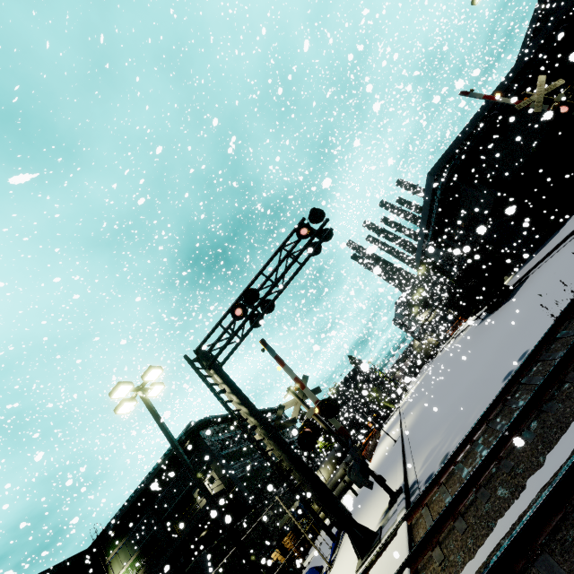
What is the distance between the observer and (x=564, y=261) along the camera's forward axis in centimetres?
1370

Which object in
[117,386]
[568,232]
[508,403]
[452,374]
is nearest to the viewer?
[508,403]

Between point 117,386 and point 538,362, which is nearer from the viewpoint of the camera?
point 538,362

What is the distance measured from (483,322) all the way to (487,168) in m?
13.9

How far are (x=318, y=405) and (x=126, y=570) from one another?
104ft

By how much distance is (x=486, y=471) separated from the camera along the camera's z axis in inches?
212

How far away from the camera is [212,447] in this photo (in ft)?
92.5

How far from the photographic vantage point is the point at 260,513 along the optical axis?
81.8 feet

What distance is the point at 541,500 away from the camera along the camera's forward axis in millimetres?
3346

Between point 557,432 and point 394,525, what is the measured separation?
548cm

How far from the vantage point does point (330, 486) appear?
98.8 ft

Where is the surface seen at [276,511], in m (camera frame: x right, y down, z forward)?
(-0.97, 21.11, 26.97)

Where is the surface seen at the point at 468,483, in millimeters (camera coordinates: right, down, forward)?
(3446, 3735, 5445)

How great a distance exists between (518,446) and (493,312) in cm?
2426

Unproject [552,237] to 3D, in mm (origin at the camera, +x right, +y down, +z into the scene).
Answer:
(20558, -3848, 22188)

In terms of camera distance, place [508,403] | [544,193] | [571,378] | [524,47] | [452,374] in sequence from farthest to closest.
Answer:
[524,47] → [544,193] → [452,374] → [508,403] → [571,378]

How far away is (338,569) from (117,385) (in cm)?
1042

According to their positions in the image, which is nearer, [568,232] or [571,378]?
[571,378]

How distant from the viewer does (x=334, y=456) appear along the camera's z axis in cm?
3556

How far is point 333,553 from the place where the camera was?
1191 centimetres

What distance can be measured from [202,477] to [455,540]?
25.7m

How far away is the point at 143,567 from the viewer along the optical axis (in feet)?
87.1

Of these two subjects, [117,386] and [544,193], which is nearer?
[117,386]
